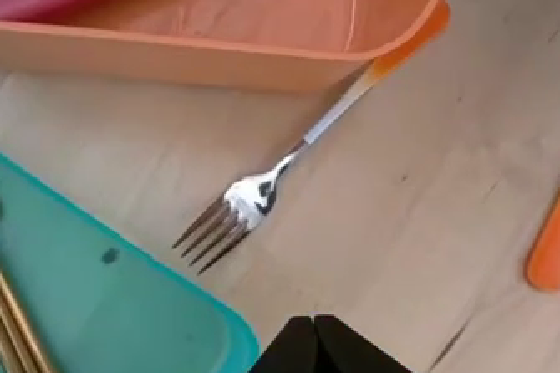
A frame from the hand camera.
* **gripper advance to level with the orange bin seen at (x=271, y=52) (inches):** 3
